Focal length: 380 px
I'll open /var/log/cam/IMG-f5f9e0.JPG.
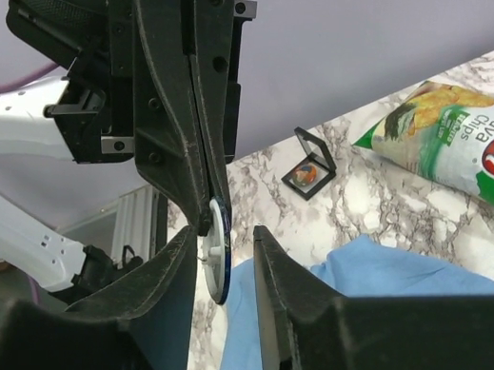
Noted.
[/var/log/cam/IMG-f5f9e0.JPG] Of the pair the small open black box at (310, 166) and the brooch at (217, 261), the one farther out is the small open black box.
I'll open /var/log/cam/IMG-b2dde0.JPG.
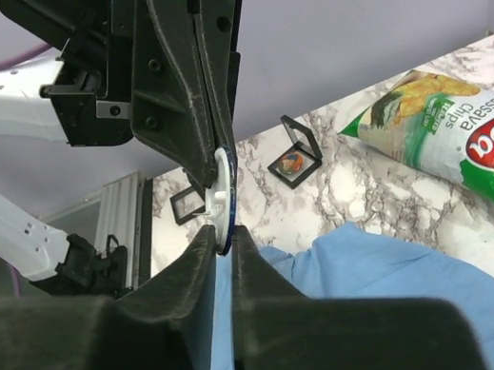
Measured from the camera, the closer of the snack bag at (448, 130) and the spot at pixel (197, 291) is the spot at pixel (197, 291).
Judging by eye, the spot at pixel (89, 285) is 55 cm from the camera.
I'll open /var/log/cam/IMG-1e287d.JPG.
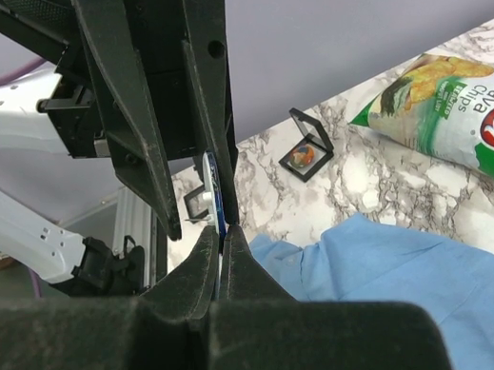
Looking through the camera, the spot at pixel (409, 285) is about 33 cm away.
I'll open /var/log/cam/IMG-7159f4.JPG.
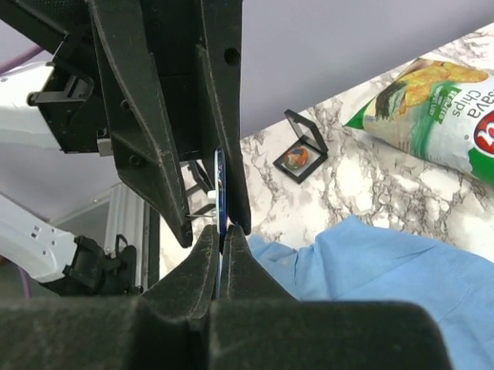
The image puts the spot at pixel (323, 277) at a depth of 34 cm.
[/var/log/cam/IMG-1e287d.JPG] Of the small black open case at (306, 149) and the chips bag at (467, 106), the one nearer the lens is the chips bag.
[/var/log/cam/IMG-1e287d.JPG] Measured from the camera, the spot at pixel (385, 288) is 33 cm away.
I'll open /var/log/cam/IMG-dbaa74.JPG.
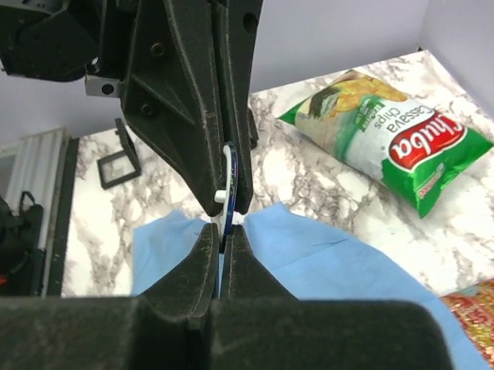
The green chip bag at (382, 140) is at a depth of 51 cm.
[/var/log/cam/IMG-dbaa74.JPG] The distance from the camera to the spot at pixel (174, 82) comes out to 17 cm.
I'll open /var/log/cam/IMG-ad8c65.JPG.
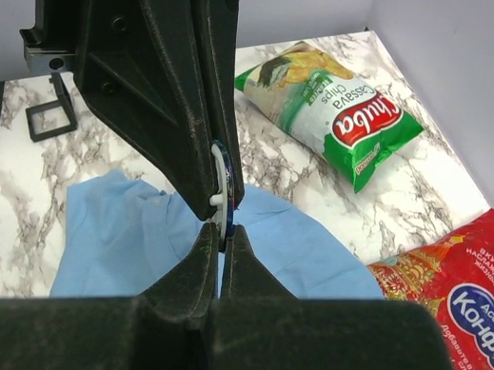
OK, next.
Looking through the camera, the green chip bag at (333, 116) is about 52 cm away.
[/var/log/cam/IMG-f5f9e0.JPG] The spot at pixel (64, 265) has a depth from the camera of 51 cm.
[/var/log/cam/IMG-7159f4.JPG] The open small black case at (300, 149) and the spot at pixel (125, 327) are 62 cm apart.
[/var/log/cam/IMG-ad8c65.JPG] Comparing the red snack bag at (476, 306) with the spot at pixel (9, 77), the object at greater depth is the spot at pixel (9, 77).
